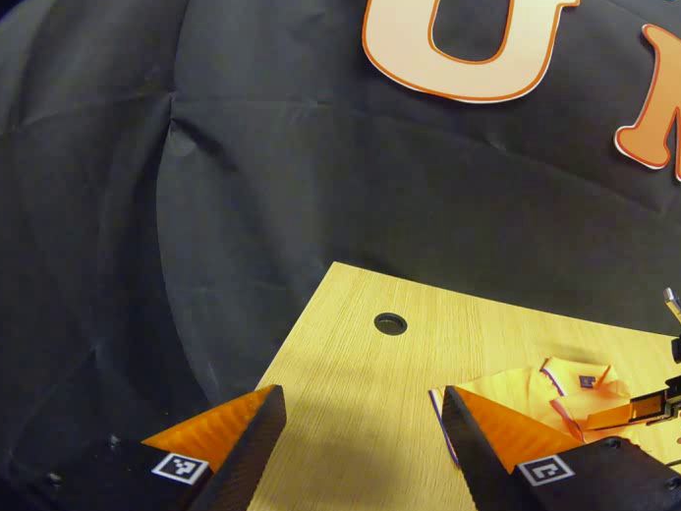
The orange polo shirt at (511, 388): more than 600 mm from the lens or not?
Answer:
No
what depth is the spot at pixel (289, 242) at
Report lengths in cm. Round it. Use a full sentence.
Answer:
In camera coordinates, the spot at pixel (289, 242) has a depth of 59 cm.
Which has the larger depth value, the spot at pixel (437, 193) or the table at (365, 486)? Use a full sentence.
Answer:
Comparing the table at (365, 486) and the spot at pixel (437, 193), the more distant object is the spot at pixel (437, 193).
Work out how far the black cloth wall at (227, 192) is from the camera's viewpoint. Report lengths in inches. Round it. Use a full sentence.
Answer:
The black cloth wall at (227, 192) appears at a camera distance of 20 in.
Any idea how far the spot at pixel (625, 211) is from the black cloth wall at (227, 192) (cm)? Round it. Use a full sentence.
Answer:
Going straight from the spot at pixel (625, 211) to the black cloth wall at (227, 192) covers 71 cm.
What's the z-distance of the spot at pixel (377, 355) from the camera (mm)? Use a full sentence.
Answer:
Seen from the camera, the spot at pixel (377, 355) lies at a depth of 457 mm.
